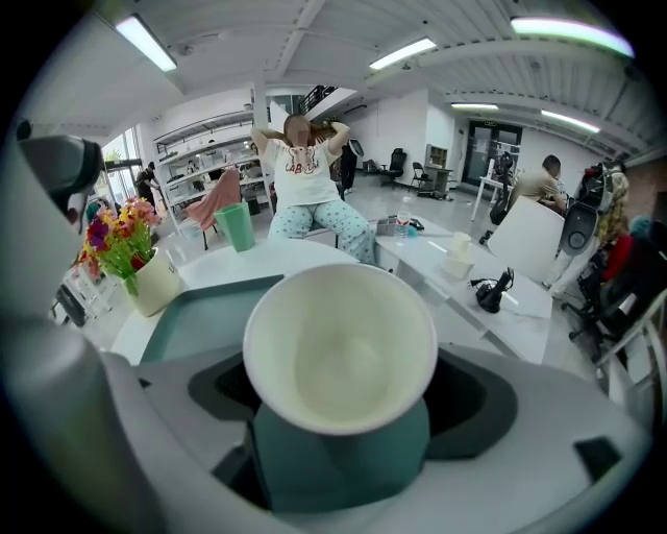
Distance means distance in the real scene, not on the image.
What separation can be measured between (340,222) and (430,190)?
12.622 feet

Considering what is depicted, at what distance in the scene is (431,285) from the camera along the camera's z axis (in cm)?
57.4

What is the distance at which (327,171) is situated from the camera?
961mm

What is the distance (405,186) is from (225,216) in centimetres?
500.0

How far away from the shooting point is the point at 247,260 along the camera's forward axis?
290 millimetres

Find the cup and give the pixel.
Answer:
[341, 350]

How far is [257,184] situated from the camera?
9.928 feet

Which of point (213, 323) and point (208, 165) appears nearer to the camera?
point (213, 323)

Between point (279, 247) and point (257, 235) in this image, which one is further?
point (257, 235)

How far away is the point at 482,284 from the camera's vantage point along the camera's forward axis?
47.8 cm

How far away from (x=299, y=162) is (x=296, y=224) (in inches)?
16.95

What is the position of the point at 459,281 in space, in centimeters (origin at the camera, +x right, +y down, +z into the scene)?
(47.2, 5.9, 53.0)

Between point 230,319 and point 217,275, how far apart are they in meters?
0.131

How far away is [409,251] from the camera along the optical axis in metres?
0.717

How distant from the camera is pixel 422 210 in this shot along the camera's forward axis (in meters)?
2.681

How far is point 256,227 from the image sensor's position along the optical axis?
2.274 metres

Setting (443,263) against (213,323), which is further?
(443,263)

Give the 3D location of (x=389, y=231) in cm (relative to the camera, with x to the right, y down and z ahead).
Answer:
(26.9, -18.6, 80.7)
